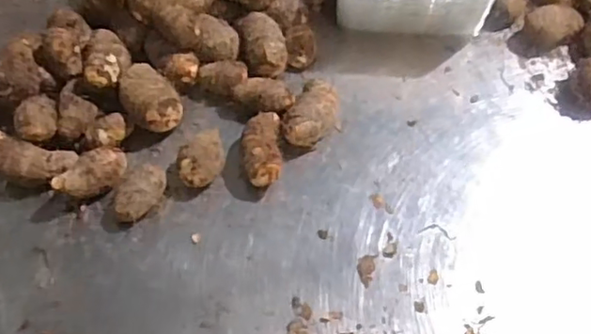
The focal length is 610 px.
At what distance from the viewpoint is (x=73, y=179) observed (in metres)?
0.593

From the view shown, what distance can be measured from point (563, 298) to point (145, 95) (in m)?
0.450

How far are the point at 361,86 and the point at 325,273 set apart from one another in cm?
22.7

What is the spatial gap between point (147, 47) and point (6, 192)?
212 mm

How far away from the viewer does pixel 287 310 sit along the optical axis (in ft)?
1.826

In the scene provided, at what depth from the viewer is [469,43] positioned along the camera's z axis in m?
0.720

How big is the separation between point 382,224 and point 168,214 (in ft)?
0.704

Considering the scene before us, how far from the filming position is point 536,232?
23.11 inches

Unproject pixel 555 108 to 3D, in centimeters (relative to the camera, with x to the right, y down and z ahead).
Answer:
(28.9, -6.5, 66.7)

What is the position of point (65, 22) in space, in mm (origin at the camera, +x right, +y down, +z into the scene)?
(-260, -164, 693)

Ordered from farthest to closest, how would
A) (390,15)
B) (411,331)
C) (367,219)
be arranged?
(390,15)
(367,219)
(411,331)

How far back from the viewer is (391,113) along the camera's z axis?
669 millimetres

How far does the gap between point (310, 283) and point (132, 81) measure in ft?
0.916

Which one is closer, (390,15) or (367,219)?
(367,219)

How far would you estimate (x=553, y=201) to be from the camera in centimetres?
60.0

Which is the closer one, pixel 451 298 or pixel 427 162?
pixel 451 298

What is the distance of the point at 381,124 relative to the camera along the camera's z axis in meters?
0.660

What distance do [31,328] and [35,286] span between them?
0.040m

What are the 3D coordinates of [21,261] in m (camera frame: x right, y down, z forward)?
(-0.264, 0.090, 0.589)

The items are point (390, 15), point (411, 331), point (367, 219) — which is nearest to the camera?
point (411, 331)

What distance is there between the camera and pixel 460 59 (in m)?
0.706

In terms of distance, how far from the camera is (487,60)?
27.63 inches
